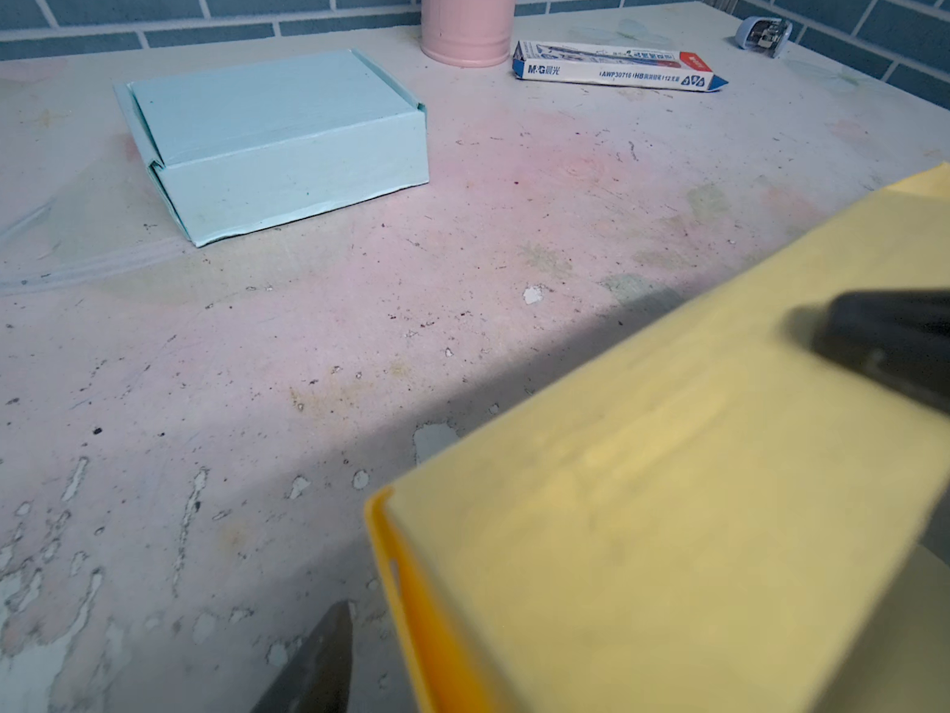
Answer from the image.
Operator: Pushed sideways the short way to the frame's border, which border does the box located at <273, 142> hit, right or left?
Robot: left
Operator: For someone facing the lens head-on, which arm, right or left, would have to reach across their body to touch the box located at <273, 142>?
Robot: left
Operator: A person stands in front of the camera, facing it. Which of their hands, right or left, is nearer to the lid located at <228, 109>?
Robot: right
